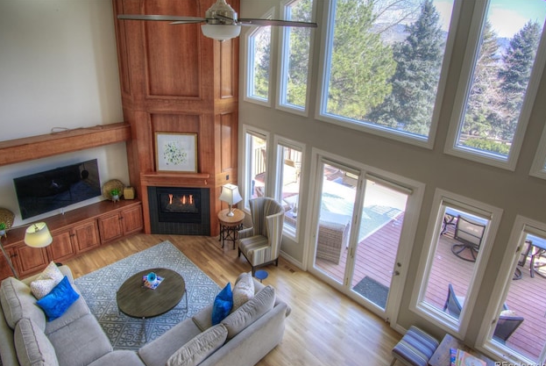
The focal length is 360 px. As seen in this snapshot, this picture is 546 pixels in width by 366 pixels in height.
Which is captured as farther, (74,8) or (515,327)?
(74,8)

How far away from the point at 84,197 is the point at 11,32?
286cm

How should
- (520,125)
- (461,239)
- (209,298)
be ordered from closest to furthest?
1. (520,125)
2. (461,239)
3. (209,298)

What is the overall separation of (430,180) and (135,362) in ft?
13.4

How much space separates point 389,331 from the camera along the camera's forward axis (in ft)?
17.4

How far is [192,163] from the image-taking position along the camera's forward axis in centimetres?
697

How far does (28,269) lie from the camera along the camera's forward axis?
5.93 meters

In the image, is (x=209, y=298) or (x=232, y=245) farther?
(x=232, y=245)

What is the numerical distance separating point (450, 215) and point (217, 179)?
13.8 ft

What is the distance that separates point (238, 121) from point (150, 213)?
257cm

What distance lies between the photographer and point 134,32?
5982 mm

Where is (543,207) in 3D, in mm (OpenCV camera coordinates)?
(2741, 249, 3672)

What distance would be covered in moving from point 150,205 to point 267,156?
261 centimetres

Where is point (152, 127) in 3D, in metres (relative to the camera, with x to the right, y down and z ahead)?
(-2.24, -1.03, 6.72)

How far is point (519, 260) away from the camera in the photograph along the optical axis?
4.03 m

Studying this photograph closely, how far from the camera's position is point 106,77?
6.54 metres

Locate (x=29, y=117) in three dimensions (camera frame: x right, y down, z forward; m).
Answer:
(-3.90, -1.05, 5.76)

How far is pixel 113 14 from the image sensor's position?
6.28 m

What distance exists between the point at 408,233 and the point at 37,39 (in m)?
6.24

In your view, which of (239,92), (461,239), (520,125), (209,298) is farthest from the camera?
(239,92)

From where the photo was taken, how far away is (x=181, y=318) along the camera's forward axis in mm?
5355

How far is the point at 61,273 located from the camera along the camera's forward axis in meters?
5.11
